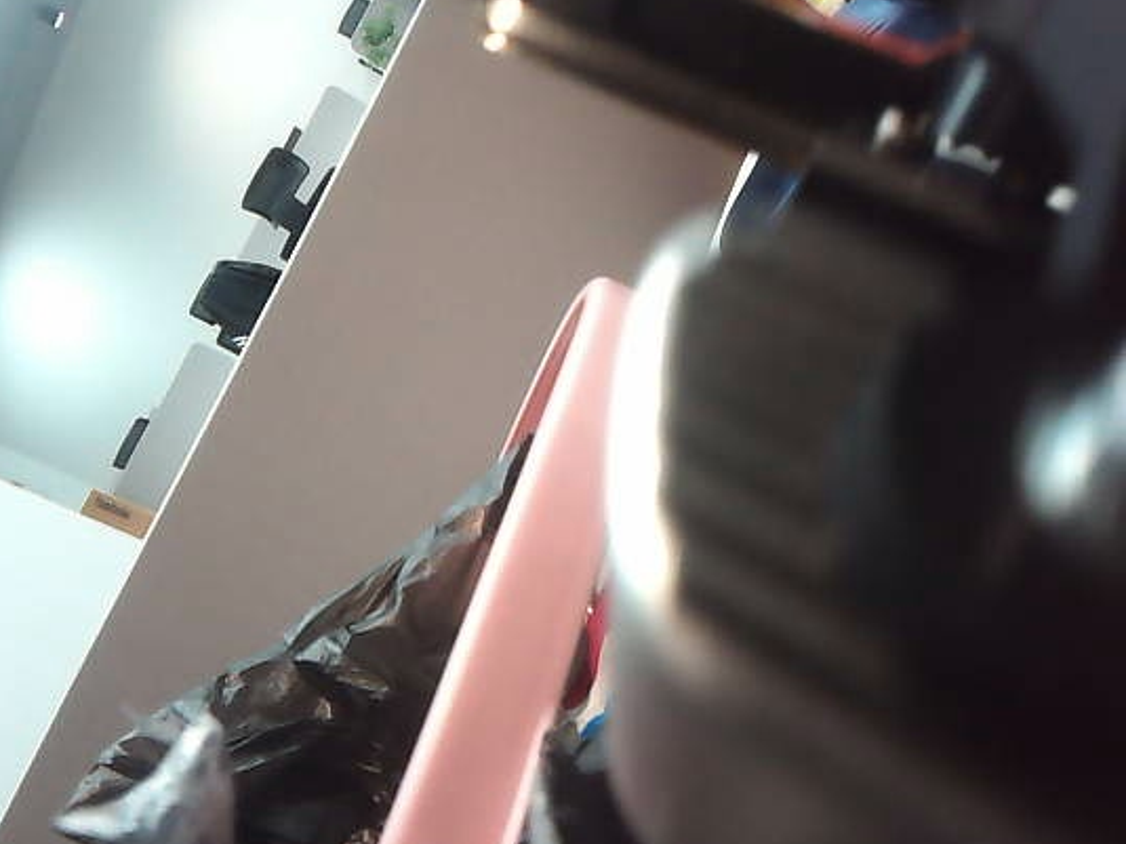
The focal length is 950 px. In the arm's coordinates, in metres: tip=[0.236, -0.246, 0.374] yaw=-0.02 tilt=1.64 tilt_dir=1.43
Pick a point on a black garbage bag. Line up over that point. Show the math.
Black garbage bag: pixel (318, 714)
Going straight down, the gripper lands at: (516, 836)
Gap right in the image ≈ -0.089 m
Gap up in the image ≈ 0.113 m
Image right, in the arm's axes = (cos(yaw), sin(yaw)) = (cos(-0.02), sin(-0.02)) = (1.000, -0.020)
Image up, in the arm's axes = (-sin(yaw), cos(yaw)) = (0.020, 1.000)
Move = gap right × image right + gap up × image up = -0.089 × (1.000, -0.020) + 0.113 × (0.020, 1.000) = (-0.087, 0.115) m
Goal = tip + move = (0.236, -0.246) + (-0.087, 0.115) = (0.149, -0.131) m
Length of the move = √((-0.087)² + 0.115²) = 0.144 m
Lined up to begin with (within 0.02 m)? 0.144 ≥ 0.02, so no
